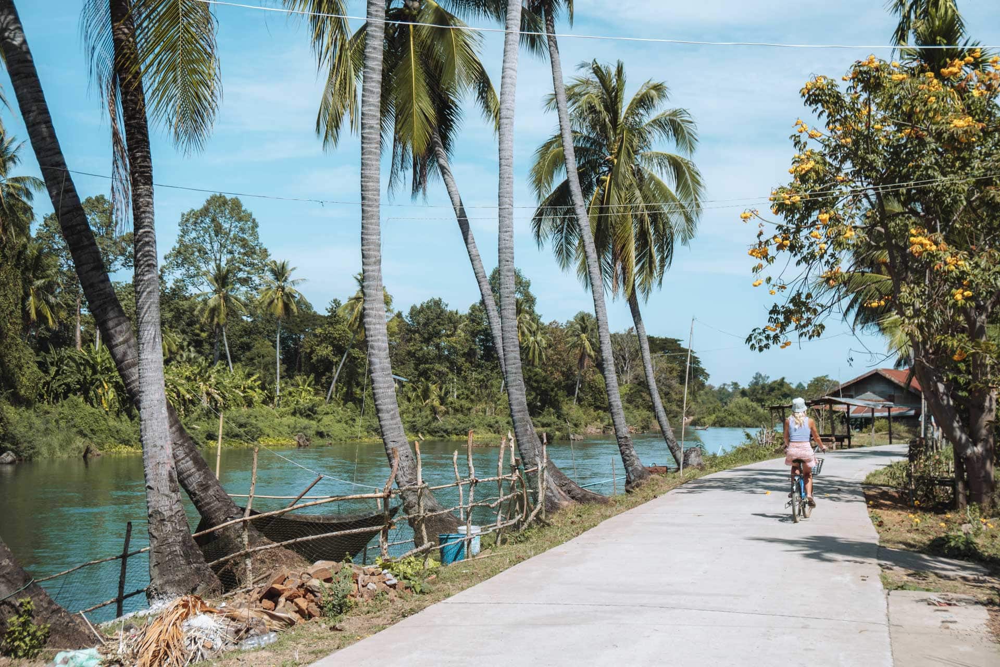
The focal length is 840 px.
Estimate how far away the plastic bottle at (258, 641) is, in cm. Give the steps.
Edge pixels: (239, 645), (278, 637)
Real size ≈ 32.8 cm
Size in the image = √((278 - 239)² + (645 - 637)²) = 40 px
Distance = focal length · real size / size in the image = 840 · 32.8 / 40 = 688.8 cm
